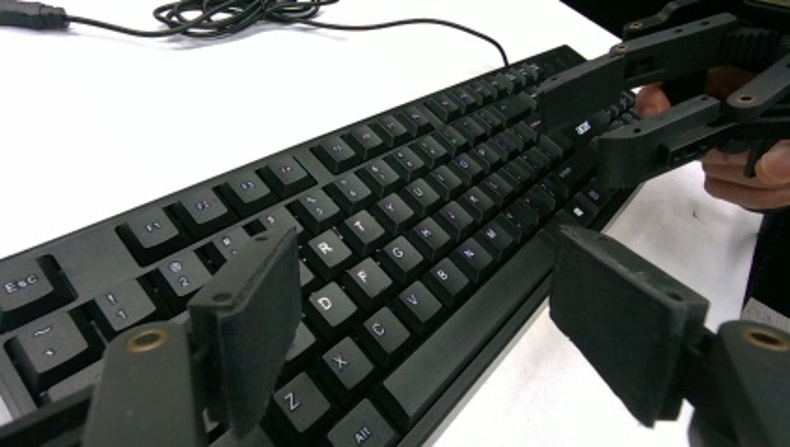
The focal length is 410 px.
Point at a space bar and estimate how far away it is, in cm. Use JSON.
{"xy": [416, 384], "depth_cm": 13.9}
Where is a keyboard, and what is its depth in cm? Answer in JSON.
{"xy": [425, 198], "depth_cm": 19.1}
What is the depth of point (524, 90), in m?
0.287
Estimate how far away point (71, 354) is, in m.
0.112
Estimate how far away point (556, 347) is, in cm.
18.7
